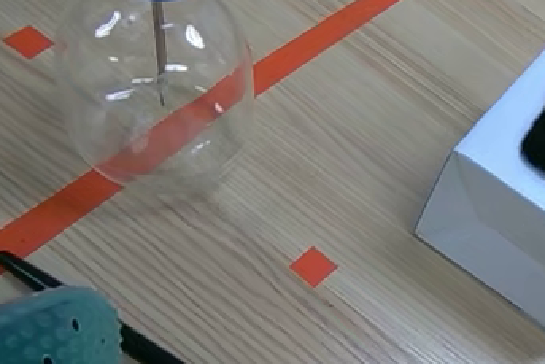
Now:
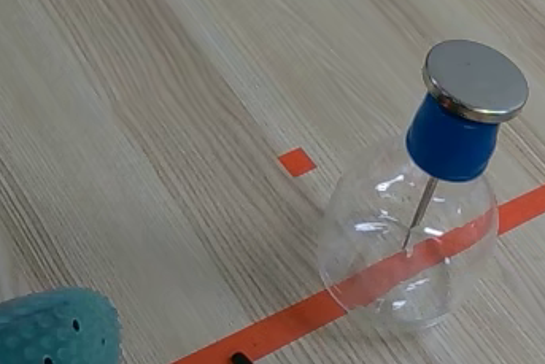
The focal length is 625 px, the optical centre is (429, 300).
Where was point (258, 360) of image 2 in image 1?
[29, 255]
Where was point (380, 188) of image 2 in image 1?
[101, 33]
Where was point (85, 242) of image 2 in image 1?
out of view
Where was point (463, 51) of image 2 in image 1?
out of view
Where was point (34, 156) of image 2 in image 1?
out of view
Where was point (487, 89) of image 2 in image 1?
out of view
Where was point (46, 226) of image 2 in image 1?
out of view
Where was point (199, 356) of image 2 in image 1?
out of view
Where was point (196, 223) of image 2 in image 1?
out of view
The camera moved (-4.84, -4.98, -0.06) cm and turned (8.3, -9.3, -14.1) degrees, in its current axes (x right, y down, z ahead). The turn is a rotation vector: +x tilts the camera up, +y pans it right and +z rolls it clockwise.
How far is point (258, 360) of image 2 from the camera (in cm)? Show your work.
Same point in image 1: (29, 255)
Lens distortion: too large to triangulate
Estimated depth ≈ 33.6 cm
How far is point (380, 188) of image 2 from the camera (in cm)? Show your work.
Same point in image 1: (101, 33)
Lens distortion: too large to triangulate
Estimated depth ≈ 30.6 cm
